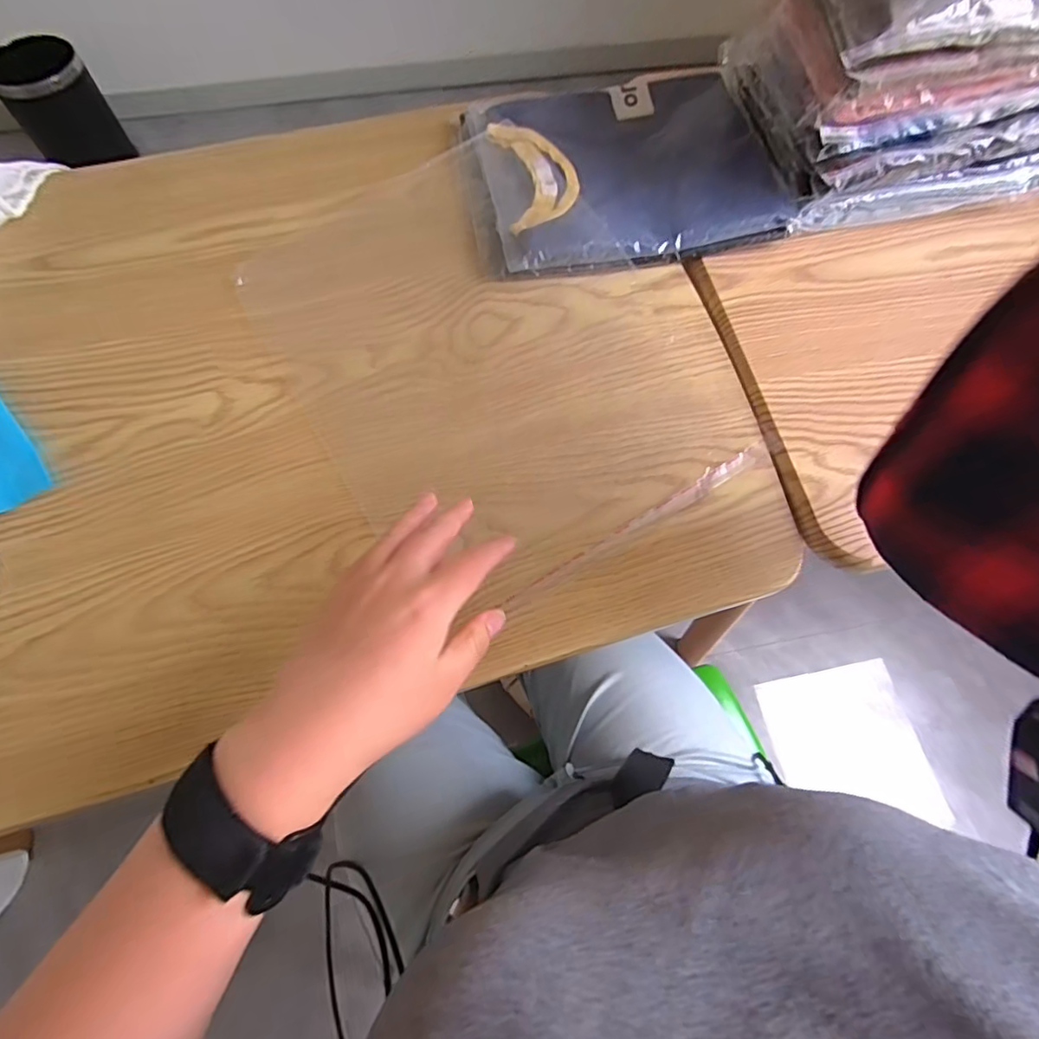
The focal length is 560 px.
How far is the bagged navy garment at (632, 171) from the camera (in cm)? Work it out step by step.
Endpoints: (482, 200), (771, 156)
Actual size ≈ 27.8 cm
Size in the image = √((771 − 482)² + (200 − 156)²) = 292 px
Distance from the camera = focal length × actual size / size in the image = 560 × 27.8 / 292 = 53.3 cm
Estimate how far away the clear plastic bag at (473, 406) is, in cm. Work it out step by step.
Endpoints: (391, 179), (598, 558)
Actual size ≈ 35.8 cm
Size in the image = √((598 − 391)² + (558 − 179)²) = 432 px
Distance from the camera = focal length × actual size / size in the image = 560 × 35.8 / 432 = 46.4 cm
